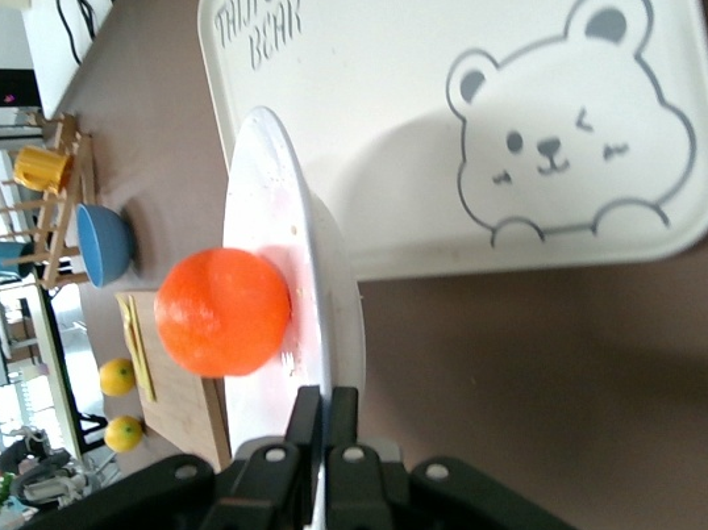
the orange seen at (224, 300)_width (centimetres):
6
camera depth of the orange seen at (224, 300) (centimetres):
22
